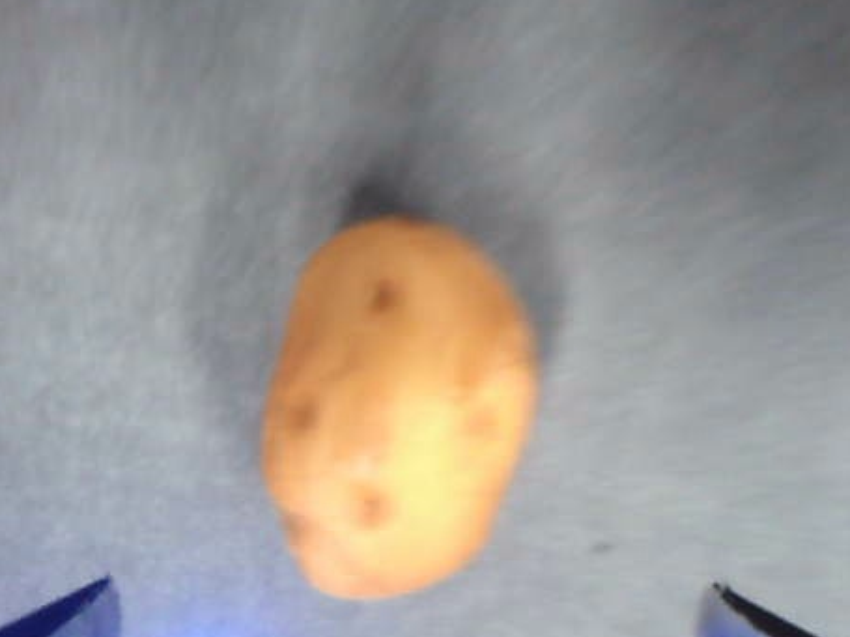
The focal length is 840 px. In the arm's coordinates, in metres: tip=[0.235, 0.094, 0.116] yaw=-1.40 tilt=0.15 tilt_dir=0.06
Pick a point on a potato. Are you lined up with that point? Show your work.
Potato: at (398, 413)
Where the gripper would land: (418, 489)
Gap right in the picture ≈ -0.005 m
Gap up in the picture ≈ 0.018 m
Picture right, in the arm's axes = (cos(yaw), sin(yaw)) = (cos(-1.40), sin(-1.40)) = (0.170, -0.985)
Picture up, in the arm's axes = (-sin(yaw), cos(yaw)) = (0.985, 0.170)
Move = gap right × picture right + gap up × picture up = -0.005 × (0.170, -0.985) + 0.018 × (0.985, 0.170) = (0.017, 0.008) m
Target = tip + move = (0.235, 0.094) + (0.017, 0.008) = (0.252, 0.102) m
Distance to move = √(0.017² + 0.008²) = 0.019 m
Lined up (within 0.02 m)? 0.019 < 0.02, so yes
